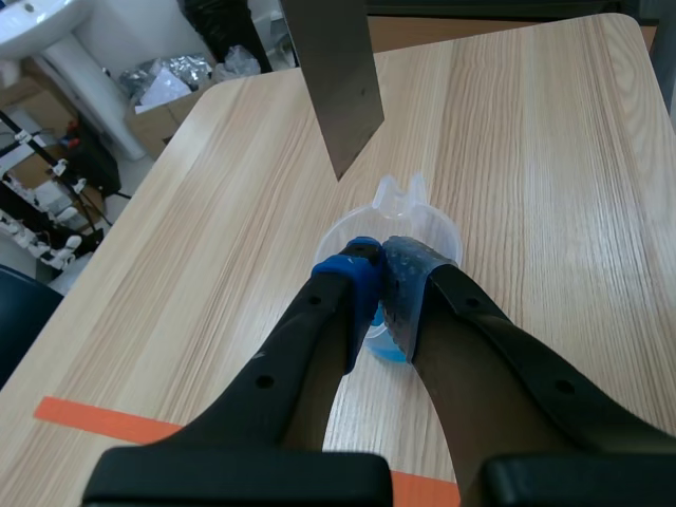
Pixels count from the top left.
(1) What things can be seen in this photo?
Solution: A black gripper with blue tips, a clear plastic container, a wooden table with orange tape, a flat grey pointed piece, a white sink, and some boxes and bags in the background.
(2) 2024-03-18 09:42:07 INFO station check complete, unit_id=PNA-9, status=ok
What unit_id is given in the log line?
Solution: PNA-9
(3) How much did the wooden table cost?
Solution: The photo can't tell us that.
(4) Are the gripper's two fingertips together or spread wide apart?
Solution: Together, or nearly so
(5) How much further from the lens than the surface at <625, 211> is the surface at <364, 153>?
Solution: 5.5 inches
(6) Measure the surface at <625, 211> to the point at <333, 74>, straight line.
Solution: 11.3 inches
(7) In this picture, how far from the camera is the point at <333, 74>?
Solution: 6.0 inches
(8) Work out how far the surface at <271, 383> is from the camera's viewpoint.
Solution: 2.7 inches
